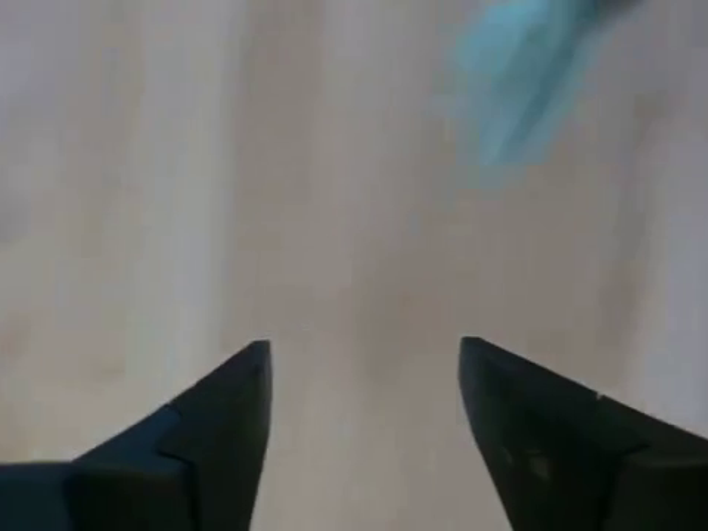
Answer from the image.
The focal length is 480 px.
Estimate the camera's range to the packet near (519, 67). Roughly 21.9 centimetres.
How far into the scene is the surface at (123, 56), counting from the camera? 22.9 centimetres.
Answer this for the image: the surface at (186, 427) closer to the camera than the surface at (81, 217)? (yes/no) Yes.
